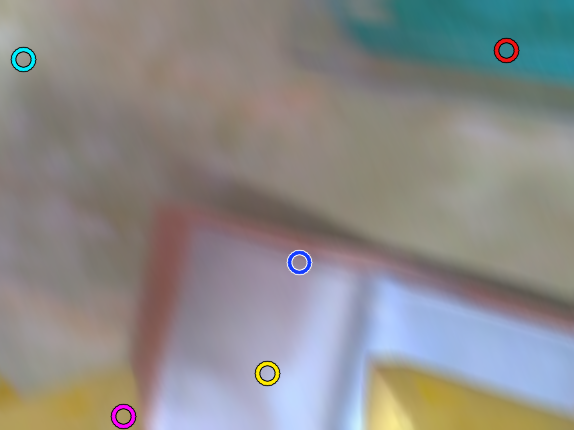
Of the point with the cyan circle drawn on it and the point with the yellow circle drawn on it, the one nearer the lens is the point with the yellow circle drawn on it.
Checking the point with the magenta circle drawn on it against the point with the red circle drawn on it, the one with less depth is the point with the magenta circle drawn on it.
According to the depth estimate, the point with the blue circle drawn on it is 213 millimeters from the camera.
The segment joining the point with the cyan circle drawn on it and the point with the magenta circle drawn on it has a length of 220 millimeters.
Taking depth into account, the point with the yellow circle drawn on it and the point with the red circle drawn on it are 131 millimeters apart.
